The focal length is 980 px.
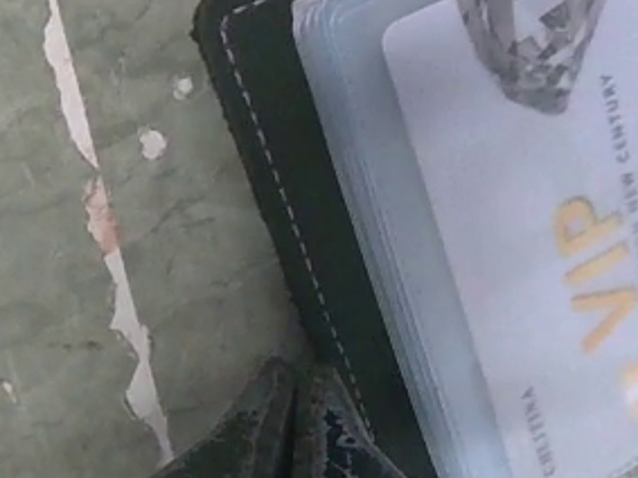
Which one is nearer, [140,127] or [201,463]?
[201,463]

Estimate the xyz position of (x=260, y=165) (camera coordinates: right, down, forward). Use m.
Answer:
(-0.008, -0.010, 0.133)

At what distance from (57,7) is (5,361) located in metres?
0.049

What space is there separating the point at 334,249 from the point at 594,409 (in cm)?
5.6

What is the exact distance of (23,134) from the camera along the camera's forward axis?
5.08 inches

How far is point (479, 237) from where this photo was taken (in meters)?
0.143

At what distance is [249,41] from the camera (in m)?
0.127

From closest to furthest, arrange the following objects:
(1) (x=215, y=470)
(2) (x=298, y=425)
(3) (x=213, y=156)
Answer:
(1) (x=215, y=470) < (2) (x=298, y=425) < (3) (x=213, y=156)

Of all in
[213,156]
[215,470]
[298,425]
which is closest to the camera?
[215,470]

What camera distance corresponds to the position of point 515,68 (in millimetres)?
138

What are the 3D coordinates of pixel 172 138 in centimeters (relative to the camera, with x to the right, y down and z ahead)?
(-2.0, -1.4, 13.6)

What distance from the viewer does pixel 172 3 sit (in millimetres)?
131

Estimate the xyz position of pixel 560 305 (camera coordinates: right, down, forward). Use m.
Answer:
(0.038, 0.010, 0.152)

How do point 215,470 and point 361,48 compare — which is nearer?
point 215,470

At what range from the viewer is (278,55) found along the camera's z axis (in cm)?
12.8

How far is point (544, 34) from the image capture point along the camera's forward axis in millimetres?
138

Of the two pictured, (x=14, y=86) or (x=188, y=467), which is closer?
(x=188, y=467)

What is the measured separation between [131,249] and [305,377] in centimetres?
3.0

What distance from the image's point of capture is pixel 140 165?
0.135 m

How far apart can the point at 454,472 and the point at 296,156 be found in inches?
2.31

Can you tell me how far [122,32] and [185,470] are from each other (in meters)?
0.061

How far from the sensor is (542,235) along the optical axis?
14.7cm
